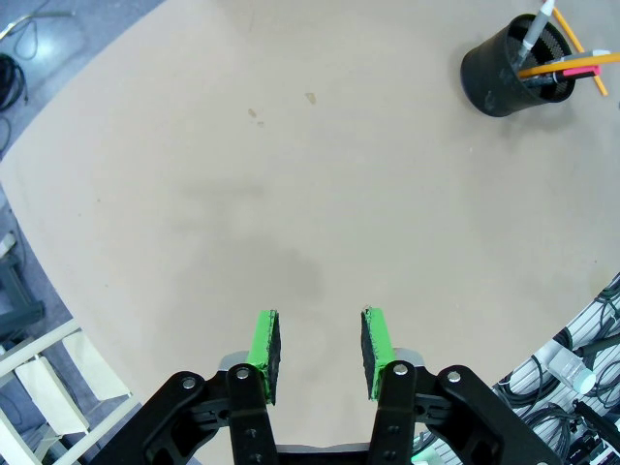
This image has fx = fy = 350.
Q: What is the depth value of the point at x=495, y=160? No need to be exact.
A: It's 333 mm away.
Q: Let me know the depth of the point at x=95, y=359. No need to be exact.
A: 1107 mm.
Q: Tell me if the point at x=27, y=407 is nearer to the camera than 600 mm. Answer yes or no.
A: no
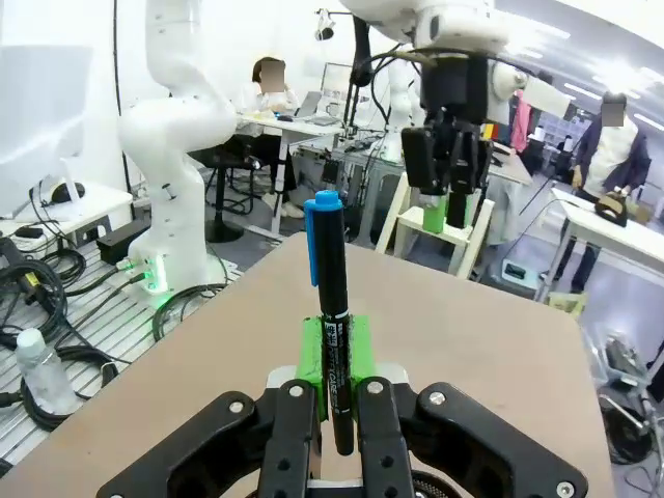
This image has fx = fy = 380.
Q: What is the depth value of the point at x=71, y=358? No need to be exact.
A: It's 518 mm away.
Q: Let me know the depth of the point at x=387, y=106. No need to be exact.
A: 2097 mm.
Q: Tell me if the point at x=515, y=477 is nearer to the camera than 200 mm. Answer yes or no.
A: yes
